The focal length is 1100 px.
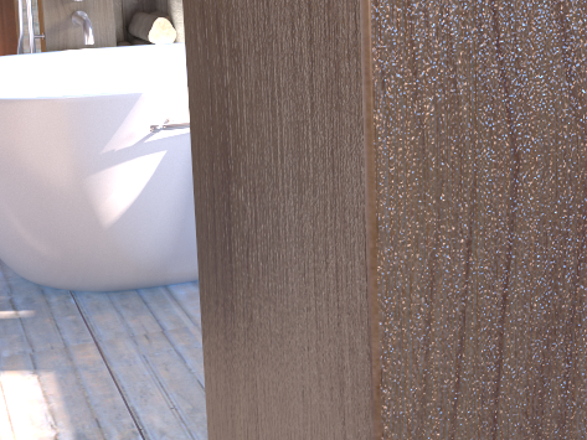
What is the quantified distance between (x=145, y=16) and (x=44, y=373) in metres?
2.97

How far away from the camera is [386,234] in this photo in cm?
36

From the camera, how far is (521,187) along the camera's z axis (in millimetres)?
374

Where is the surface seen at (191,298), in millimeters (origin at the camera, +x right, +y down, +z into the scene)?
(-305, 233, 3371)

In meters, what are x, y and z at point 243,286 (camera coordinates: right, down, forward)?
(-0.02, 0.03, 0.52)

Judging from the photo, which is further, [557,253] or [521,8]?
[557,253]

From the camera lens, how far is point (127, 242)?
3.30m

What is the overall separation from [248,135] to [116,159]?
107 inches

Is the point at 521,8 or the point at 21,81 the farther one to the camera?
the point at 21,81

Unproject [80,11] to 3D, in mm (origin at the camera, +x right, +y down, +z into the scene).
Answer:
(-808, -790, 4170)

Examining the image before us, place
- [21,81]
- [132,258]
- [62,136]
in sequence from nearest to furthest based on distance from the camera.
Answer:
[62,136]
[132,258]
[21,81]

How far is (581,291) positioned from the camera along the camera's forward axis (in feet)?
1.29

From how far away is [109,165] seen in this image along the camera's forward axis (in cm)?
316

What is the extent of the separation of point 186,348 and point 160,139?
0.61 m

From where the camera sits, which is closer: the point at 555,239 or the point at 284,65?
the point at 555,239

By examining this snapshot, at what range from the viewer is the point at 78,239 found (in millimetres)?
3272

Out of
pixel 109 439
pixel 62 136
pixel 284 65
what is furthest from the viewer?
pixel 62 136

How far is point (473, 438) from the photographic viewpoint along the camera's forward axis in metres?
0.39

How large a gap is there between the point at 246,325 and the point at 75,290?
9.85 feet

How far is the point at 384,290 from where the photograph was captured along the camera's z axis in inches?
14.4

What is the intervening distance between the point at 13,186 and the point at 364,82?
2962 mm

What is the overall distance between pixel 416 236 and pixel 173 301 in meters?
3.02

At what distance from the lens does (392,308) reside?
368mm
